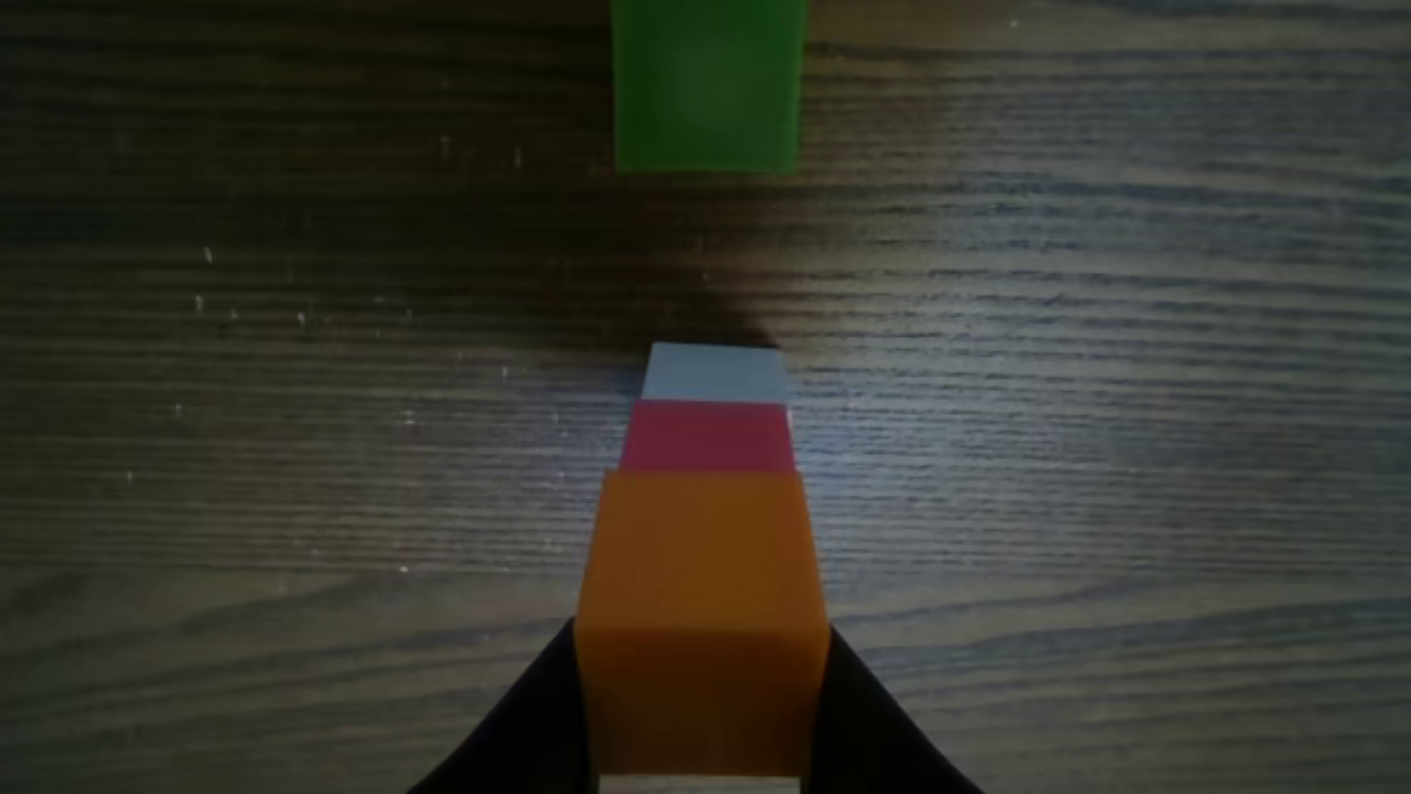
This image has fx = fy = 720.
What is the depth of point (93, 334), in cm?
14.6
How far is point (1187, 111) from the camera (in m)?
0.121
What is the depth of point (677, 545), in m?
0.087
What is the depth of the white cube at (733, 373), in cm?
12.9
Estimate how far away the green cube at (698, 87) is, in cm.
10.1
